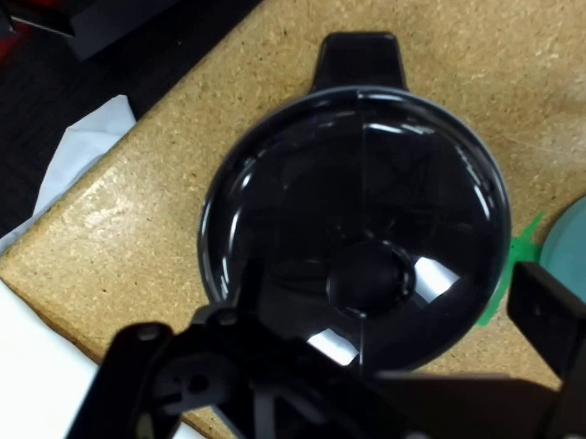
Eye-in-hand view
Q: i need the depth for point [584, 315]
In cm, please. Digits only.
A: 12.1
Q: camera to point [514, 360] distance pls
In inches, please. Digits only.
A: 10.7
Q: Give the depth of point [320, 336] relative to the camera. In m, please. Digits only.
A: 0.168
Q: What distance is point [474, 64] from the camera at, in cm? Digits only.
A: 21.8
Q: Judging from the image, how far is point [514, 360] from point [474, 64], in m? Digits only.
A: 0.178
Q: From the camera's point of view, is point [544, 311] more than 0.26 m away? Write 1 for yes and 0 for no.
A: 0
